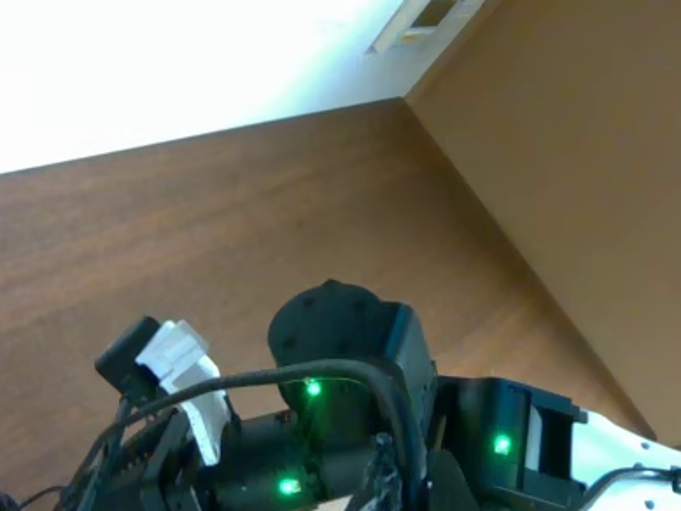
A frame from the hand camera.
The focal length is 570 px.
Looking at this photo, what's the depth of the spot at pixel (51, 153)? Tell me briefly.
I'd estimate 24.6 inches.
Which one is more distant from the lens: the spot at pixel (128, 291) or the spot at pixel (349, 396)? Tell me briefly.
The spot at pixel (128, 291) lies farther out.
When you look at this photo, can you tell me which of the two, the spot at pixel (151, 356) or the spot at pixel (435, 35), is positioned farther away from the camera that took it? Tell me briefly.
The spot at pixel (435, 35) is the farther one.
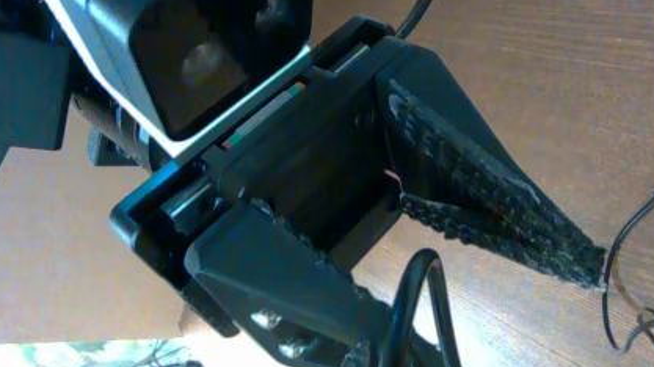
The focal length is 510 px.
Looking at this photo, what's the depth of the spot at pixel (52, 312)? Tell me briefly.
I'd estimate 32.7 inches.
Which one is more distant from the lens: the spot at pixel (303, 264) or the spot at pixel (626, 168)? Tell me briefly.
The spot at pixel (626, 168) lies farther out.
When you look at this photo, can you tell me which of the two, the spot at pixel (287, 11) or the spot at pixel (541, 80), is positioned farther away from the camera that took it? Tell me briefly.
The spot at pixel (541, 80) is the farther one.
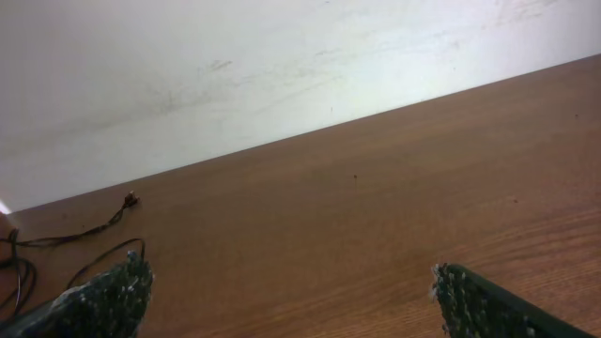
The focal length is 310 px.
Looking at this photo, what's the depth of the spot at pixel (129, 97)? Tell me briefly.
I'd estimate 21.7 inches.
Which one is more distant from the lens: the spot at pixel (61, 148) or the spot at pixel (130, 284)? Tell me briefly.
The spot at pixel (61, 148) lies farther out.
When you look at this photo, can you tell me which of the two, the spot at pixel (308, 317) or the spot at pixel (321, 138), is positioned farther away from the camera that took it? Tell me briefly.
The spot at pixel (321, 138) is the farther one.
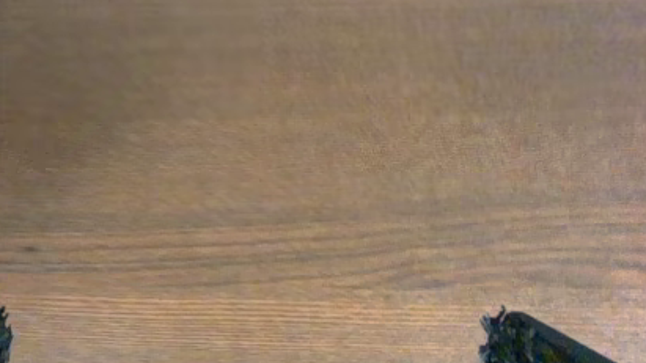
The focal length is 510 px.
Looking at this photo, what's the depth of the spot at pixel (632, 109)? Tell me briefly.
I'd estimate 12.1 inches.
